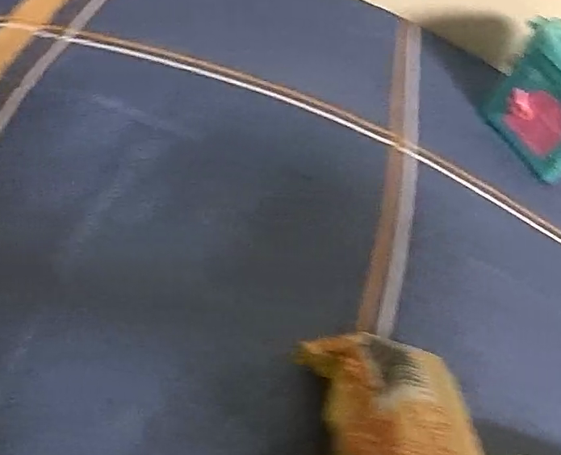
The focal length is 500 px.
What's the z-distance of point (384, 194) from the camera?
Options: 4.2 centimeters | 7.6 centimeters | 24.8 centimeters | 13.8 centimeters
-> 24.8 centimeters
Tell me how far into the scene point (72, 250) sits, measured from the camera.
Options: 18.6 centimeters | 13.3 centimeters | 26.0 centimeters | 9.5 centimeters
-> 18.6 centimeters
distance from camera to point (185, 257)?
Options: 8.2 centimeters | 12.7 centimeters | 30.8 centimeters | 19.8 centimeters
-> 19.8 centimeters
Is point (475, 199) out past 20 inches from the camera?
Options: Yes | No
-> No
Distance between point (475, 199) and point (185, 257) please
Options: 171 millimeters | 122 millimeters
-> 171 millimeters
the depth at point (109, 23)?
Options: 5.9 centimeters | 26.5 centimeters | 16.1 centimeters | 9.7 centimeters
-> 26.5 centimeters
